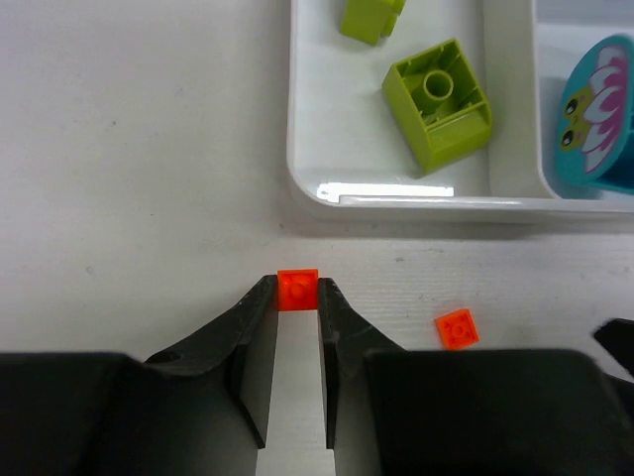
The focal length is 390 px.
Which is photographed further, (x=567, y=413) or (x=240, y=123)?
(x=240, y=123)

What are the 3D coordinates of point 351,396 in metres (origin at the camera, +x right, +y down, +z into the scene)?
(0.004, 0.018, 0.045)

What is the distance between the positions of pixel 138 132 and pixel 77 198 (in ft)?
0.133

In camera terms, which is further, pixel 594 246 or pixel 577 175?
pixel 594 246

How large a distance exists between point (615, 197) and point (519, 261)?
0.058 metres

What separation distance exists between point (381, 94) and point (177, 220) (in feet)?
0.371

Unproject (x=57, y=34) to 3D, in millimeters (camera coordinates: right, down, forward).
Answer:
(-121, -97, 178)

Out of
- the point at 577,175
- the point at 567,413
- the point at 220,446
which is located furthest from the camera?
the point at 577,175

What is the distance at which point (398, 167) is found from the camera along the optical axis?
18.4 centimetres

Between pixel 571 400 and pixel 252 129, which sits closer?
pixel 571 400

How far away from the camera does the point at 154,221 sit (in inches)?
6.94

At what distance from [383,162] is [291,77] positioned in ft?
0.198

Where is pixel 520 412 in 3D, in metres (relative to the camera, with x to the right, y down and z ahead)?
(0.016, 0.013, 0.030)

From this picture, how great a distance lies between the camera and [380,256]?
7.20 inches

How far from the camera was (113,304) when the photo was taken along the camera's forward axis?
0.567 ft

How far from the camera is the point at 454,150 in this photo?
0.558 feet

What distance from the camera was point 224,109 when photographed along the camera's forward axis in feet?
0.595

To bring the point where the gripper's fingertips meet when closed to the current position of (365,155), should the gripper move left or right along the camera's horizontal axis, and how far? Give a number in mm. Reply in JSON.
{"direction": "right", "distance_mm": 28}

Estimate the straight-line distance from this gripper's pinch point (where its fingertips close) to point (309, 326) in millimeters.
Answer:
37

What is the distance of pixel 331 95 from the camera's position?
0.183 metres

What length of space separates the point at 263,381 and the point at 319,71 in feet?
0.473

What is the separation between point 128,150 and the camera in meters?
0.177

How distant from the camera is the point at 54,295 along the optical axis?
17.1 cm

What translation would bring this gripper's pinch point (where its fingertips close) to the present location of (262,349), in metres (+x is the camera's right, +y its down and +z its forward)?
(-0.009, 0.011, -0.051)

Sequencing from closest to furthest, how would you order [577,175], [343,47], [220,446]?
[220,446] → [577,175] → [343,47]

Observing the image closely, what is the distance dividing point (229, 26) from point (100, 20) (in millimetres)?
60

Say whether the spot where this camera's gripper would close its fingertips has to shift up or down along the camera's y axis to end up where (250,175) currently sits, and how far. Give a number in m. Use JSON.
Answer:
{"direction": "up", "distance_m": 0.048}
